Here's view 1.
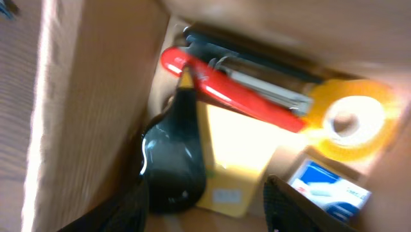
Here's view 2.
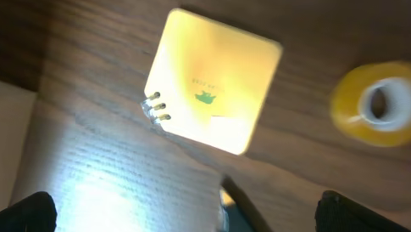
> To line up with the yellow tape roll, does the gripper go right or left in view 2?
right
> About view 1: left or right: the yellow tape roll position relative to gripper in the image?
right
